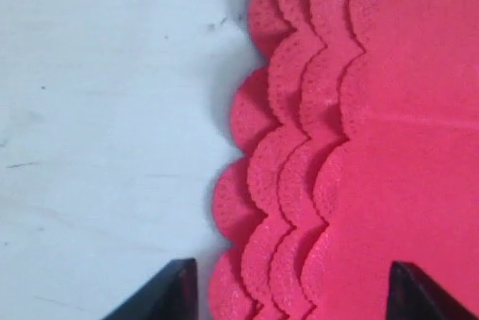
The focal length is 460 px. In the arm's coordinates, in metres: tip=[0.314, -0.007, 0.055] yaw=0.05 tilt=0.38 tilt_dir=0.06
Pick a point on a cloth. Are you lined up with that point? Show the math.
Cloth: pixel (464, 202)
Going straight down, the gripper lands at: (233, 198)
Error right in the picture ≈ 0.112 m
Error up in the picture ≈ -0.021 m
Picture right, in the arm's axes = (cos(yaw), sin(yaw)) = (cos(0.05), sin(0.05)) = (0.999, 0.050)
Picture up, in the arm's axes = (-sin(yaw), cos(yaw)) = (-0.050, 0.999)
Move = error right · picture right + error up · picture up = 0.112 · (0.999, 0.050) + (-0.021) · (-0.050, 0.999) = (0.113, -0.015) m
Target = tip + move = (0.314, -0.007) + (0.113, -0.015) = (0.427, -0.022) m
Length of the move = √(0.113² + (-0.015)²) = 0.114 m
Lined up (within 0.02 m)? 0.114 ≥ 0.02, so no
